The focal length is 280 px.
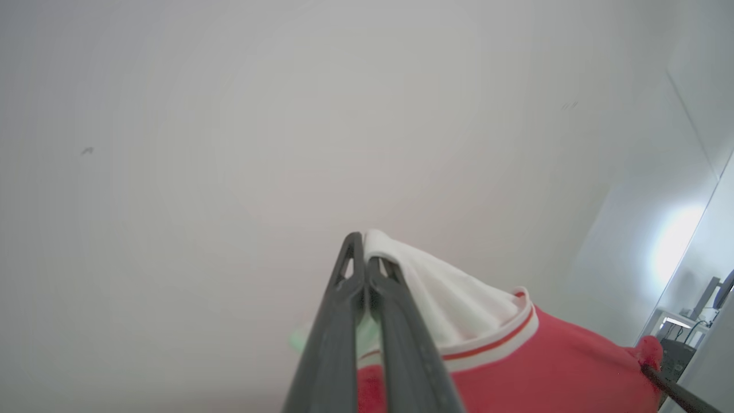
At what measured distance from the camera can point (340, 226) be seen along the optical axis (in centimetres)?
29.4

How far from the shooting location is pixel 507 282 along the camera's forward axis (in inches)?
16.73

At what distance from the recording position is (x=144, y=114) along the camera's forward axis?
0.22 meters
